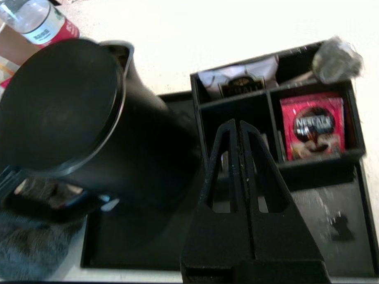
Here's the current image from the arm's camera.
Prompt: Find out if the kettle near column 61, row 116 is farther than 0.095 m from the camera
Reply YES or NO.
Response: YES.

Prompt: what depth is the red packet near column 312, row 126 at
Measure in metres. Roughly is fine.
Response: 0.29 m.

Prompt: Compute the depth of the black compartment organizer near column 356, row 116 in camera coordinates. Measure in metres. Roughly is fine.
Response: 0.26 m.

